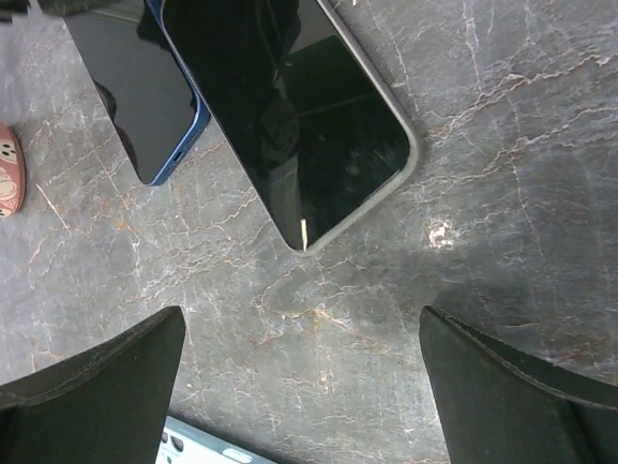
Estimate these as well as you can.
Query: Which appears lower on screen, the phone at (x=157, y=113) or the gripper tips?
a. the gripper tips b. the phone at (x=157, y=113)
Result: a
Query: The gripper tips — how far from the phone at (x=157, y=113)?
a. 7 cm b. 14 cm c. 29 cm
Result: b
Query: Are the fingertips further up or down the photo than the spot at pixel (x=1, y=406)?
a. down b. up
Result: b
